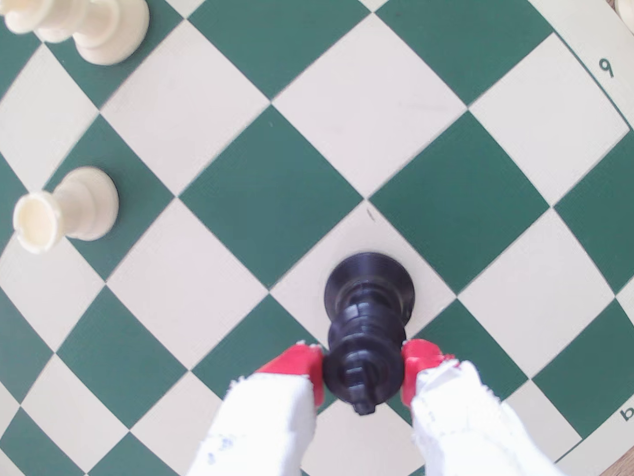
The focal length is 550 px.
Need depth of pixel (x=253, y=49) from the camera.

Roughly 14.0 cm from the viewpoint.

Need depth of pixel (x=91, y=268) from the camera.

Roughly 15.6 cm from the viewpoint.

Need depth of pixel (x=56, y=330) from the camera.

Roughly 16.2 cm from the viewpoint.

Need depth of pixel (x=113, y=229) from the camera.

Roughly 15.3 cm from the viewpoint.

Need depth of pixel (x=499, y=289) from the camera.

Roughly 14.8 cm from the viewpoint.

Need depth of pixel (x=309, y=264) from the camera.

Roughly 15.0 cm from the viewpoint.

